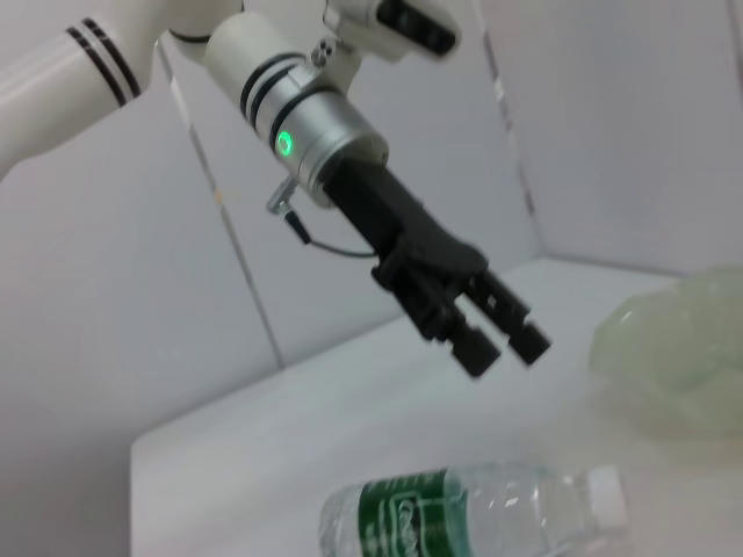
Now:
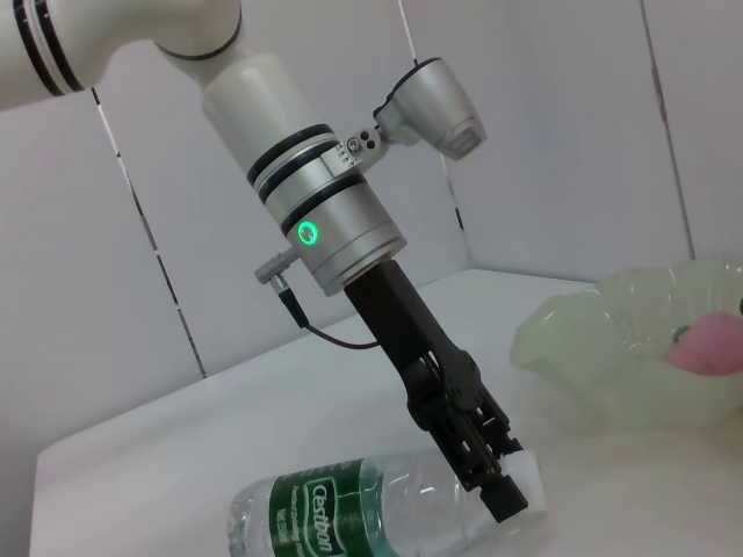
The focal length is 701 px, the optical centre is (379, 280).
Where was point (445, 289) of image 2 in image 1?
[516, 279]
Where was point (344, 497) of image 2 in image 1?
[429, 505]
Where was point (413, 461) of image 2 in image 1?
[497, 472]
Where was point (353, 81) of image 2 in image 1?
[422, 73]
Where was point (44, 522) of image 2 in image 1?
[141, 512]
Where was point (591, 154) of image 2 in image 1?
[672, 146]
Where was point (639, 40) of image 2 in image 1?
[723, 30]
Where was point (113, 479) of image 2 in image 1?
[202, 471]
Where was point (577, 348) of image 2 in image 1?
[659, 352]
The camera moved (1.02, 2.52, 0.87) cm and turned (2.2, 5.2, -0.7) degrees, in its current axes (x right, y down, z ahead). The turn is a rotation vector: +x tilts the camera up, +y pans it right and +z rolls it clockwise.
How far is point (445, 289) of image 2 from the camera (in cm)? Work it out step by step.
Match in image 1: (516, 279)
Lens distortion: small
With the camera's turn undone = (516, 279) rotated by (-2.2, -5.2, 0.7) degrees = (451, 307)
Shift in y = 307 - 289 = 18 px
Pixels from centre = 307 - 280 = 27 px
Depth = (focal length * move down - pixels from centre * move ahead) / shift = (701 * 2.52 - 27 * 0.87) / 18 = (1766.52 - 23.49) / 18 = 1743.03 / 18 = 96.8 cm
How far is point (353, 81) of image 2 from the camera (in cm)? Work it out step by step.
Match in image 1: (422, 73)
Lens distortion: small
With the camera's turn undone = (422, 73) rotated by (-2.2, -5.2, 0.7) degrees = (361, 102)
Shift in y = 102 - 81 = 21 px
Pixels from centre = 102 - 280 = -178 px
Depth = (focal length * move down - pixels from centre * move ahead) / shift = (701 * 2.52 - (-178) * 0.87) / 21 = (1766.52 - (-154.86)) / 21 = 1921.38 / 21 = 91.5 cm
